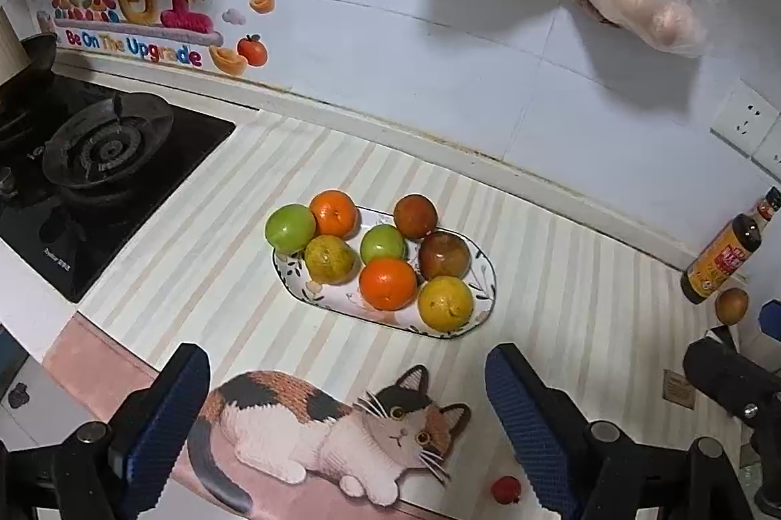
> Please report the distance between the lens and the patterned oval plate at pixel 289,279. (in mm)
That's 480 mm.
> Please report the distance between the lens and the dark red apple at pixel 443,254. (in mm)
That's 464 mm.
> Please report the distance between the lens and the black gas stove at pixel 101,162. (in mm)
That's 589 mm.
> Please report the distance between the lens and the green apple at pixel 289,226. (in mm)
That's 464 mm.
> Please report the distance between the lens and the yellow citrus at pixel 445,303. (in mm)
That's 423 mm.
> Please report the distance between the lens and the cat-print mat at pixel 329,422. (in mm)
That's 400 mm.
